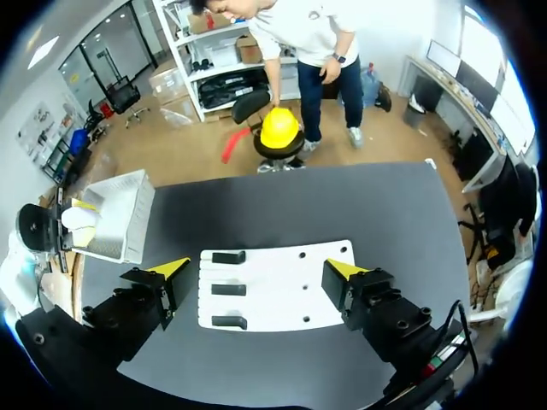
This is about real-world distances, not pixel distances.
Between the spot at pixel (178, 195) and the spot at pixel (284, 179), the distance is 0.27 m.
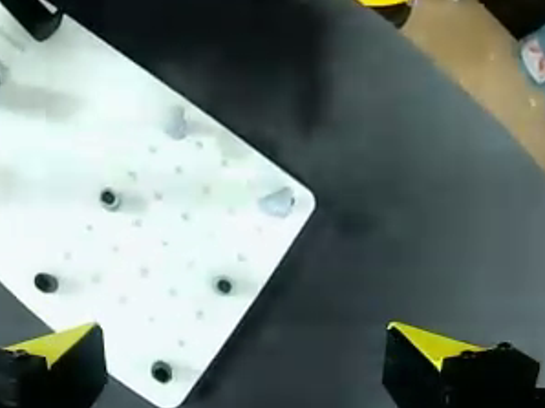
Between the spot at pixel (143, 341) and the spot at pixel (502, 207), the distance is 0.31 m.
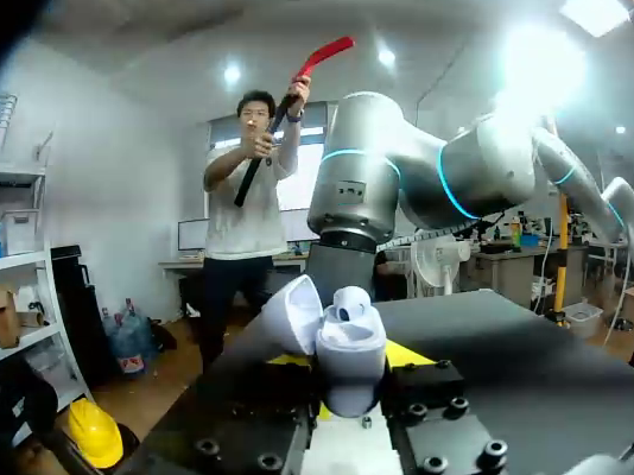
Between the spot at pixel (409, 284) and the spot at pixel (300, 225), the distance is 1.22 m.
